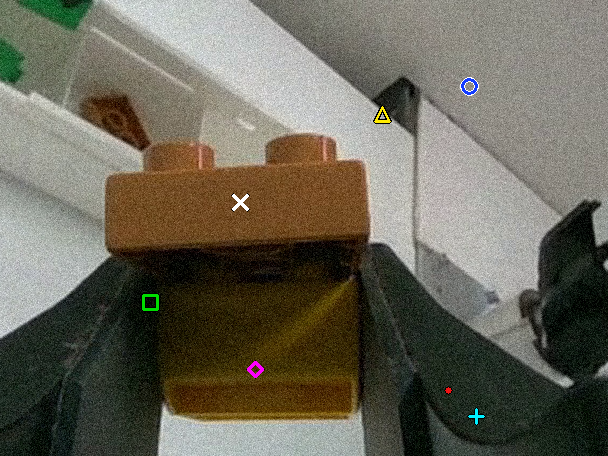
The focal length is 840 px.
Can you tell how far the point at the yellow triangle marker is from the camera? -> I'd estimate 30.1 inches.
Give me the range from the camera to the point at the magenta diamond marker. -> The camera is 4.6 inches from the point at the magenta diamond marker.
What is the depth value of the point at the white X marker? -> About 4.0 inches.
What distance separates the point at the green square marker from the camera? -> Looks like 5.0 inches.
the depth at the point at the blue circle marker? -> 31.8 inches from the camera.
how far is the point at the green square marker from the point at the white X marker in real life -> That's roughly 1.3 inches.
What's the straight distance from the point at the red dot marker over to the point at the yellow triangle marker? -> They're about 27.3 inches apart.
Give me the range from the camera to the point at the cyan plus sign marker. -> About 2.9 inches.
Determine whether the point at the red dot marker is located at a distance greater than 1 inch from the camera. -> Yes.
